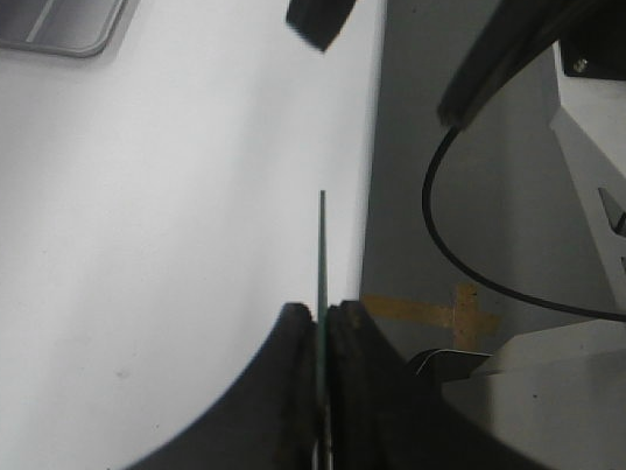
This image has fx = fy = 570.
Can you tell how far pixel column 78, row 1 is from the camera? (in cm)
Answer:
It's about 40.3 cm away.
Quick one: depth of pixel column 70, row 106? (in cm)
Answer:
The camera is 36.4 cm from pixel column 70, row 106.
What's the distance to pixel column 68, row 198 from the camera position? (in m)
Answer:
Maybe 0.333 m.
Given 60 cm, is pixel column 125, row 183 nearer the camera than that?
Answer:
Yes
